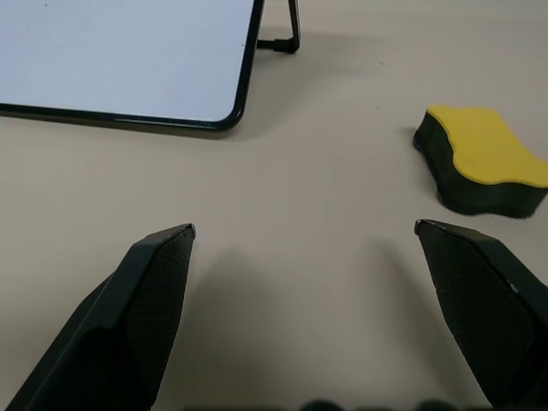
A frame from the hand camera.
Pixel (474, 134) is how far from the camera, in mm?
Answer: 151 millimeters
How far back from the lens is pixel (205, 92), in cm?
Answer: 17.2 centimeters
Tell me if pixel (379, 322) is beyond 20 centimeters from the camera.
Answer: No
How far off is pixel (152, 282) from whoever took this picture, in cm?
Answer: 7.0 centimeters
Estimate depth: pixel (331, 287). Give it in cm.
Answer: 11.6 centimeters
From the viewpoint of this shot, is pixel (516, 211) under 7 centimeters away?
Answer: No
